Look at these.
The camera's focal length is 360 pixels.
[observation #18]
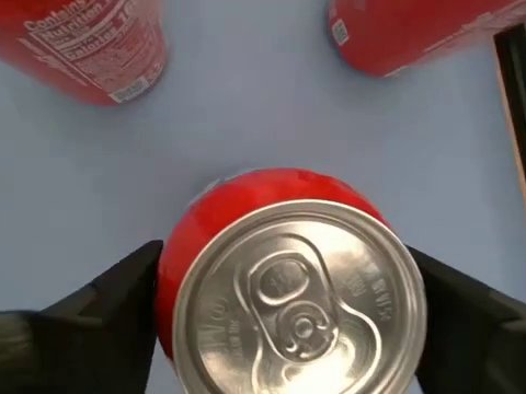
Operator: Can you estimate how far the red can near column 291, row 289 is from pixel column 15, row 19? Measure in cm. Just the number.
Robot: 8.3
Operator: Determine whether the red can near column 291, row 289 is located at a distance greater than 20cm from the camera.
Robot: no
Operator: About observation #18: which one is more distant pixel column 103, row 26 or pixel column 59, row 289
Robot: pixel column 59, row 289
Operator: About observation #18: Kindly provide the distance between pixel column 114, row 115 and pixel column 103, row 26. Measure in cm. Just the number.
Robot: 7.0
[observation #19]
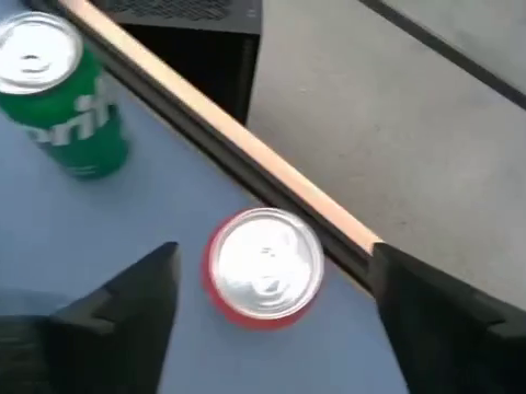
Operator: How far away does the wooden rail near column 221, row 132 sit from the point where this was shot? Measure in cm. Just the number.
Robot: 27.2
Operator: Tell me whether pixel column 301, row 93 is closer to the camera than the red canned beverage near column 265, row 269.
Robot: no
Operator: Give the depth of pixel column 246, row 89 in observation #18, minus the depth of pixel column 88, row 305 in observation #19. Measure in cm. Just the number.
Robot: 10.7
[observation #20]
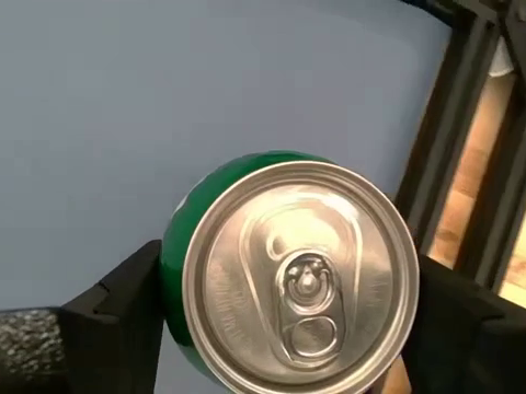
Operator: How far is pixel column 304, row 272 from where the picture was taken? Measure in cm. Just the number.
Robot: 7.0
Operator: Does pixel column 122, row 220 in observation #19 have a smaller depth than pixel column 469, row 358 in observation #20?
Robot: no
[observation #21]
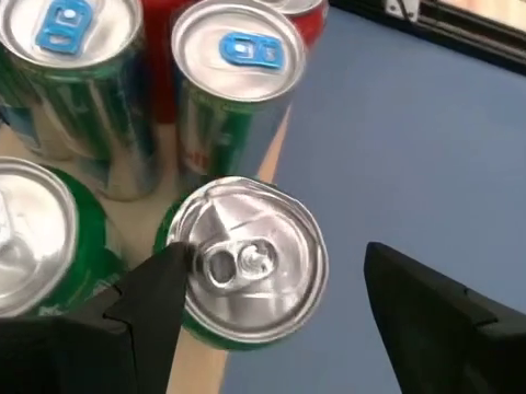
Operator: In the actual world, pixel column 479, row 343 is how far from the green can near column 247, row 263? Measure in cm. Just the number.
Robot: 6.0
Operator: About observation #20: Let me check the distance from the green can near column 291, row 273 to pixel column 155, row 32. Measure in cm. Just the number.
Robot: 11.6
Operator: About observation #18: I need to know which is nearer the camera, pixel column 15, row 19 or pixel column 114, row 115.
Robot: pixel column 15, row 19
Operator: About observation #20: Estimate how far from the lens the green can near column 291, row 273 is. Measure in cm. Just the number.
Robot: 7.0
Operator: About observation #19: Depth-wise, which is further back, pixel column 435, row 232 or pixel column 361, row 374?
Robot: pixel column 435, row 232
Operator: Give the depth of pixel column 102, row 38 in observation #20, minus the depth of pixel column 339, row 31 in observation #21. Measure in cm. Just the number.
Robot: -40.7
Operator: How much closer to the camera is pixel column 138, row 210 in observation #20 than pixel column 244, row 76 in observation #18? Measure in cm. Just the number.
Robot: 3.4
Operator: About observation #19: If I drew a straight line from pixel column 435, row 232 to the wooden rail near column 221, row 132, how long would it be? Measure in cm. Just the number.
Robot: 105.7
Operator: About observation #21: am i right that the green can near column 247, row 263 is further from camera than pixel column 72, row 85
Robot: no
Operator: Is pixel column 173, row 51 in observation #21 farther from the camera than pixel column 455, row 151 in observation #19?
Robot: no
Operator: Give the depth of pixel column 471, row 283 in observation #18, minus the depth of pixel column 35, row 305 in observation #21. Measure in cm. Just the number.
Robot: -2.0
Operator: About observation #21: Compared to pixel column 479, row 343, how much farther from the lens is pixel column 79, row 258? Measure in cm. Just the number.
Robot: 4.8
